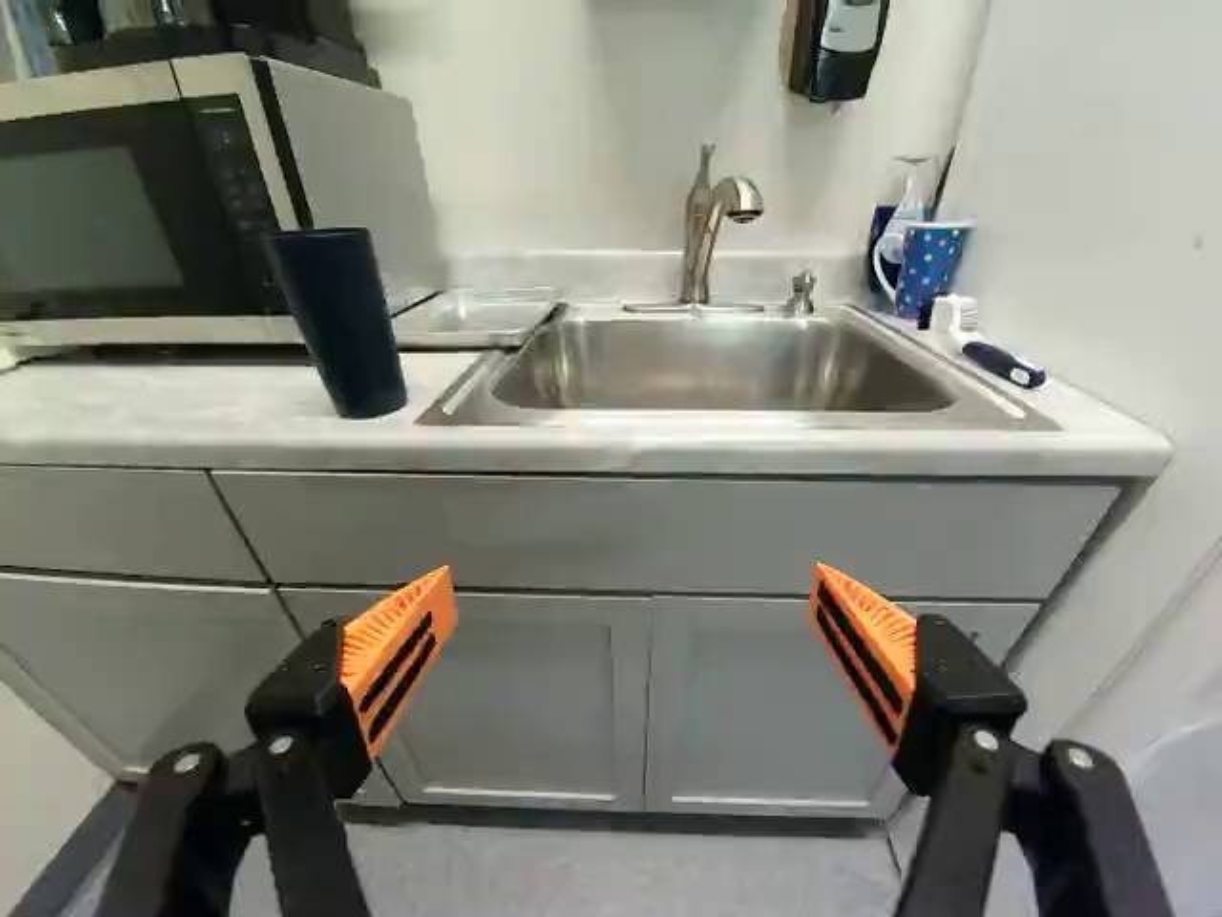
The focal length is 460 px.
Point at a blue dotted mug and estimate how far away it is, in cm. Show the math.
Position in the image: (928, 264)
Edges: (901, 260), (953, 278)
Size in the image = √((953 − 901)² + (278 − 260)²) = 55 px
Actual size ≈ 8.5 cm
Distance = focal length × actual size ÷ size in the image = 460 × 8.5 ÷ 55 = 71.1 cm
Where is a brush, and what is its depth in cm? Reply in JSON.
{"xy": [1001, 363], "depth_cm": 53.5}
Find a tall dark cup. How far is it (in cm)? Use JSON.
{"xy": [342, 321], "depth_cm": 41.9}
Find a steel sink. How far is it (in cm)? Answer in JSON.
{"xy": [726, 367], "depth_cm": 83.6}
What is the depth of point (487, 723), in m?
0.69
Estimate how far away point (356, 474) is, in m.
0.45
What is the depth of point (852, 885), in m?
0.76
